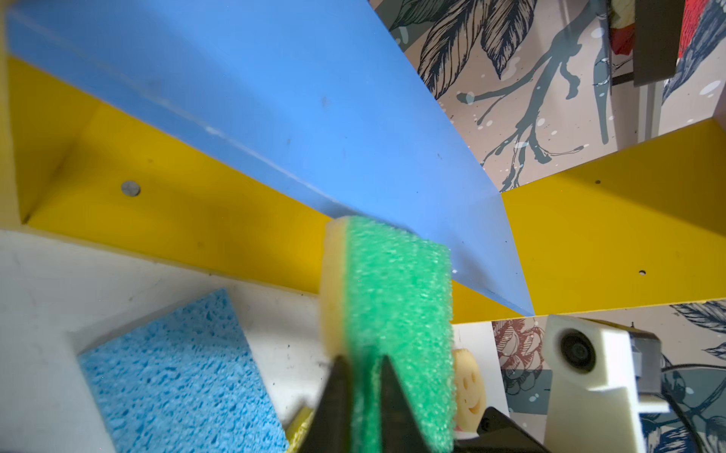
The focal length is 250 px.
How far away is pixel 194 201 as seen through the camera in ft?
0.626

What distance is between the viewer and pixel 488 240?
29.8 centimetres

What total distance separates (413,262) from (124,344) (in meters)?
0.161

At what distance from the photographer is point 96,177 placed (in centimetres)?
15.3

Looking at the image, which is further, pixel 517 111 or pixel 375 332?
pixel 517 111

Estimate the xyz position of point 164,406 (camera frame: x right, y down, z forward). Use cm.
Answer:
(-11.1, 9.8, 14.4)

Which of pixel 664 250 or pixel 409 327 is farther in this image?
pixel 664 250

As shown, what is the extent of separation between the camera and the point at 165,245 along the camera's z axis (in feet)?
0.553

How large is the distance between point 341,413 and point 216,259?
6.37 inches

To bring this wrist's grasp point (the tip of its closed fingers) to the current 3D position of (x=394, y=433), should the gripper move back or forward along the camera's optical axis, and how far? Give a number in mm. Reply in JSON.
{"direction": "back", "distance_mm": 32}

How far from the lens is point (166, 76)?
0.225 ft

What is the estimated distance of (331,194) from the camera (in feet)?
0.351

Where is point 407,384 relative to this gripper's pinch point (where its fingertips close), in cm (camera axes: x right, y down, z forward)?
(1.9, 0.9, 0.5)

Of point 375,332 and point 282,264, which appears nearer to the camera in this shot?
point 375,332

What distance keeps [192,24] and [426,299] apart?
0.425ft

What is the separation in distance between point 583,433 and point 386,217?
0.517ft

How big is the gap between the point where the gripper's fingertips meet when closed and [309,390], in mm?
169

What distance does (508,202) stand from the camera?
0.453 meters

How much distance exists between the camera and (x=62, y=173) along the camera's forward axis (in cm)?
14.2

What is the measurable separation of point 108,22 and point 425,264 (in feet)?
0.426

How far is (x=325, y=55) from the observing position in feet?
0.443

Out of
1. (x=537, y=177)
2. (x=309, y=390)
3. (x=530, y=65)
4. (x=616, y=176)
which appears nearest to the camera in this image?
(x=309, y=390)

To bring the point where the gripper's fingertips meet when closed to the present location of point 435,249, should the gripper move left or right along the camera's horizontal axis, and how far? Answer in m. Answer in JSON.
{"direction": "right", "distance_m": 0.039}

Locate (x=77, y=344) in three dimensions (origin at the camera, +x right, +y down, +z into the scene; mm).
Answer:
(-152, 62, 136)

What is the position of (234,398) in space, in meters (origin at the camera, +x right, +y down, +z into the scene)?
(-0.085, 0.111, 0.171)

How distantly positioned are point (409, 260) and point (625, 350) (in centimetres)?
12.0

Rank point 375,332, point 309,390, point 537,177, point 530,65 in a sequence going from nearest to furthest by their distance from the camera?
point 375,332 < point 309,390 < point 530,65 < point 537,177
